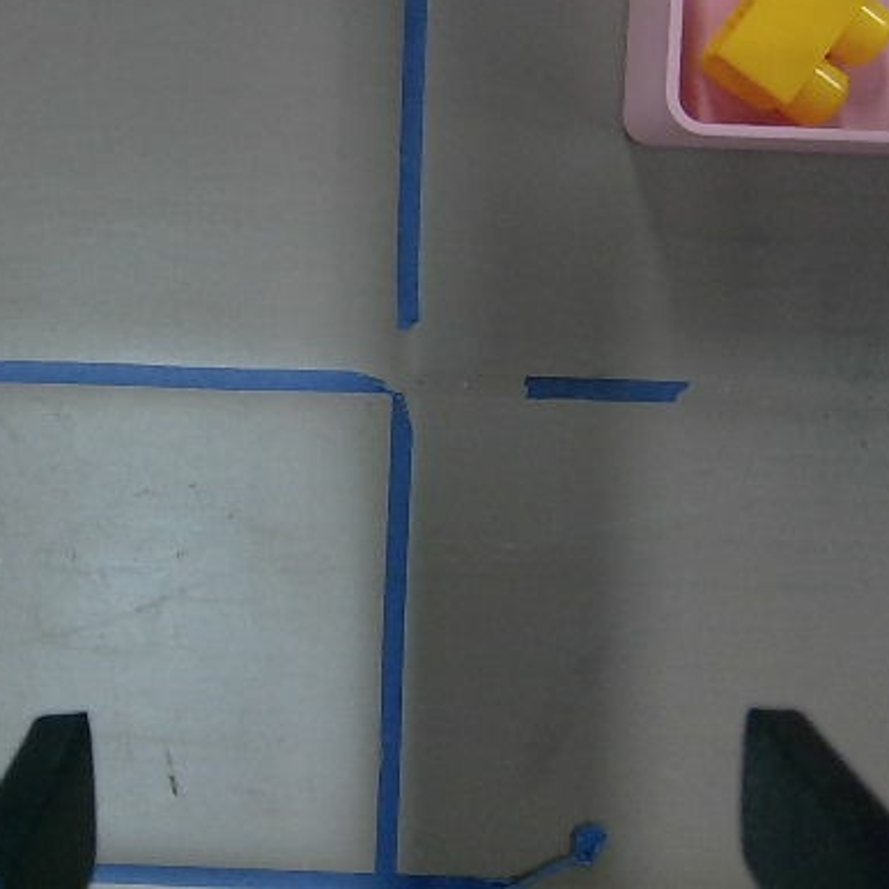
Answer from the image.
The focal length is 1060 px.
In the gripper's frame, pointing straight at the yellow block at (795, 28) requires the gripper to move up.
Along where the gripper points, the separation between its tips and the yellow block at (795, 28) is 29.8 centimeters.
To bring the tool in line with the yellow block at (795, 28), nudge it right.
